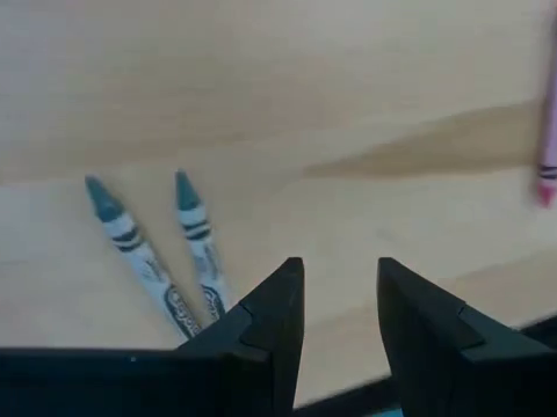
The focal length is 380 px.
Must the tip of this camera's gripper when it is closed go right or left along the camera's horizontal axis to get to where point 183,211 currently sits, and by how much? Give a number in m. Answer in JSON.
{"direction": "left", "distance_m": 0.053}

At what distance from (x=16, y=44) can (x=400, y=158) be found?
0.131 m

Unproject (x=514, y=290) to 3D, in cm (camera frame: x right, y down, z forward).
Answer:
(13.1, 4.6, 19.7)

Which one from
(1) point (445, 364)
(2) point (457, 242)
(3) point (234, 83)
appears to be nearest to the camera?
(1) point (445, 364)

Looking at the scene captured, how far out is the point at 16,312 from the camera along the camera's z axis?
5.54 inches

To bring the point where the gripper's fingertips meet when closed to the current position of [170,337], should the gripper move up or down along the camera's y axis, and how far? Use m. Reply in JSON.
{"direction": "down", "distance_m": 0.034}

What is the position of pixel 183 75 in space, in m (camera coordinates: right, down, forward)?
(-0.030, -0.042, 0.122)

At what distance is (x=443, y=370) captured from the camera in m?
0.062

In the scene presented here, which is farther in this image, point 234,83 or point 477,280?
point 477,280

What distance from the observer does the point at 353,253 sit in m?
0.163

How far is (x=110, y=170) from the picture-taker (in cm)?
12.9

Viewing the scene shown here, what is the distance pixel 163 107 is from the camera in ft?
0.407

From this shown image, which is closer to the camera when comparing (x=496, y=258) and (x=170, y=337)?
(x=170, y=337)

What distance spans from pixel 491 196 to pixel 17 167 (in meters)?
0.186

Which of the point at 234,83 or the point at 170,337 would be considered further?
the point at 170,337

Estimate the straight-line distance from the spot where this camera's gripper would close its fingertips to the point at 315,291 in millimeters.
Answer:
61

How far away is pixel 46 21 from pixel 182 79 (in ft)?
0.124

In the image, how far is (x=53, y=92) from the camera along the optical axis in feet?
0.382

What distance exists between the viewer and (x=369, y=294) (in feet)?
0.572

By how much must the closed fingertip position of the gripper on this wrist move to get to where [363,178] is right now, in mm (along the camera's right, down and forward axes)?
(15, -32, 41)

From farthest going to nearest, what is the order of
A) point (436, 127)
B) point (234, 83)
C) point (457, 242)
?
point (457, 242)
point (436, 127)
point (234, 83)

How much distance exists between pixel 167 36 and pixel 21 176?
6.3 centimetres

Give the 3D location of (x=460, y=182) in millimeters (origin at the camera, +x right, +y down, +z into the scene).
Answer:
(81, -12, 161)

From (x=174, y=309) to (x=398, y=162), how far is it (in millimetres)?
107

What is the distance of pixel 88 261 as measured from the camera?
139 millimetres

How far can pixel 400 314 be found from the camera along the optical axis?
81 mm
